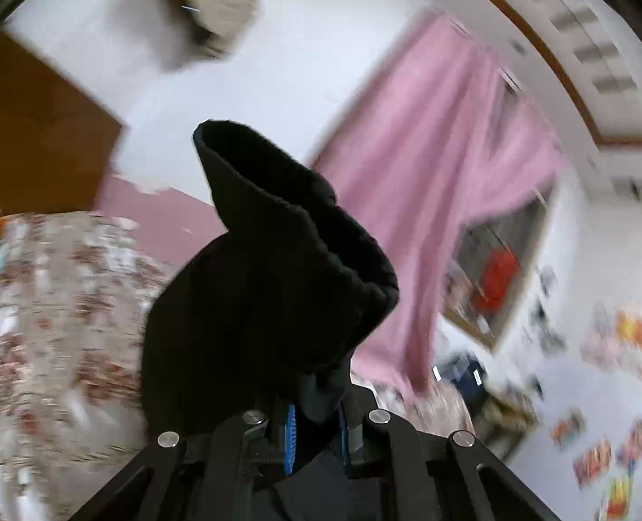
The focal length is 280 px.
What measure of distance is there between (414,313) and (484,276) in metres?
0.69

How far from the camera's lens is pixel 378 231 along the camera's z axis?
4.156ft

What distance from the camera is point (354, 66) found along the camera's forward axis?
1.27 m

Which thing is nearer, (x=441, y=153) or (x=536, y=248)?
(x=441, y=153)

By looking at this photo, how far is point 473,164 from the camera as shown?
1252mm

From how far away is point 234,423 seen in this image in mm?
67

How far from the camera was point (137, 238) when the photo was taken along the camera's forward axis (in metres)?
1.08

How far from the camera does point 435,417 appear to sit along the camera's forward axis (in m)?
1.09

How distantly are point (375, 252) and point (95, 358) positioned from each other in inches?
17.82

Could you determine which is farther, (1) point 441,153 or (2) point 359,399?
(1) point 441,153

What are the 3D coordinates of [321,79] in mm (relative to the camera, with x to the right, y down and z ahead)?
(11, -957, 1231)

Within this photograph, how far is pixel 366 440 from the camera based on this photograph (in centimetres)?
6.7

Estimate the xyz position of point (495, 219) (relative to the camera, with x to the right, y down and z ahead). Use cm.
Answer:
(117.1, -30.9, 159.4)

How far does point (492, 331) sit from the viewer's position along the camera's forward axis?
166.6cm

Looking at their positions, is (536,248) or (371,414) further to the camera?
(536,248)

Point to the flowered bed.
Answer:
(49, 295)

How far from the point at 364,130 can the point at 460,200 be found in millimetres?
584

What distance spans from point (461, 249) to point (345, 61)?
51.09 inches
